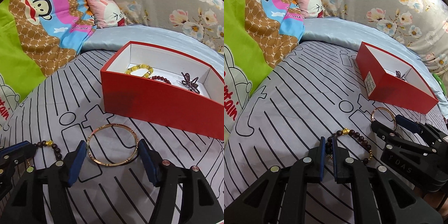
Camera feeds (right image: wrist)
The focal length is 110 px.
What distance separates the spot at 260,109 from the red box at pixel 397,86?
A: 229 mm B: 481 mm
A

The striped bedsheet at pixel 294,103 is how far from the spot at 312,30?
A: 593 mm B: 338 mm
B

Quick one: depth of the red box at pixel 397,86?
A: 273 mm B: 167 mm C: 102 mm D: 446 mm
B

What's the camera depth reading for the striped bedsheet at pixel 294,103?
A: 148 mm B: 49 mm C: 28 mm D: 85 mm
A

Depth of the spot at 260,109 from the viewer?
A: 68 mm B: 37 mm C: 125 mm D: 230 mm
C

